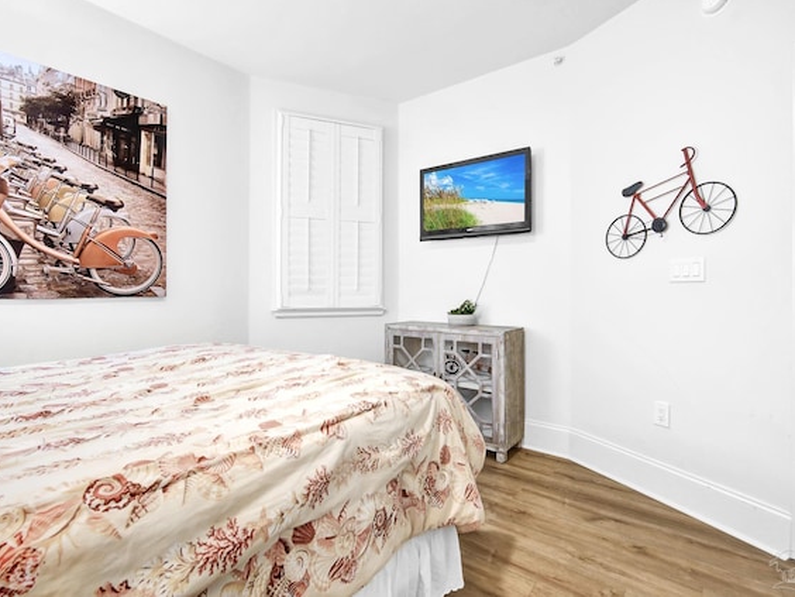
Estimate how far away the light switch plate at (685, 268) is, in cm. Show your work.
Edges: (669, 269), (705, 269)
Physical size ≈ 17.1 cm
Size in the image = 705 − 669 = 36 px
Focal length ≈ 410 px
Distance from the camera = focal length × physical size / size in the image = 410 × 17.1 / 36 = 194.8 cm
